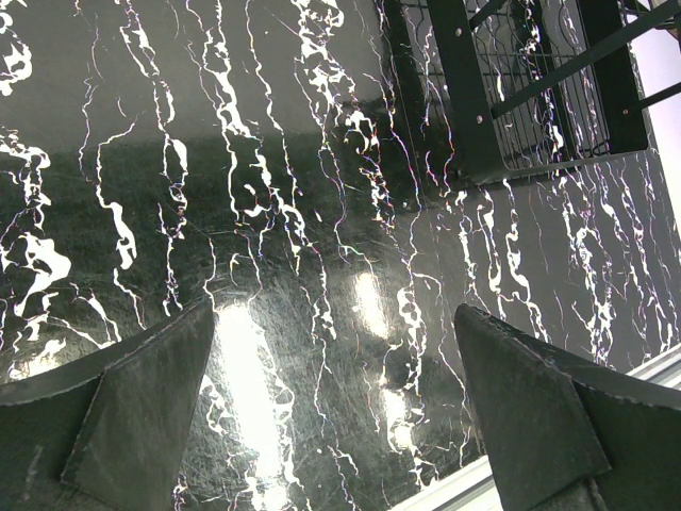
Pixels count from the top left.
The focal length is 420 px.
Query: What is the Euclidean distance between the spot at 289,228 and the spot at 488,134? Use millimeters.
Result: 226 mm
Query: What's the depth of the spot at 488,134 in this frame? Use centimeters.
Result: 42.4 cm
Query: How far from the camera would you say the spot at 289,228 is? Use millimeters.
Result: 384 mm
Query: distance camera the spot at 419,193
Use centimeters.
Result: 45.5 cm
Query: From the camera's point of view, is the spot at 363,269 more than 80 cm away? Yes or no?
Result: no
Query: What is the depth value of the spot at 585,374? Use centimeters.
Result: 8.3 cm
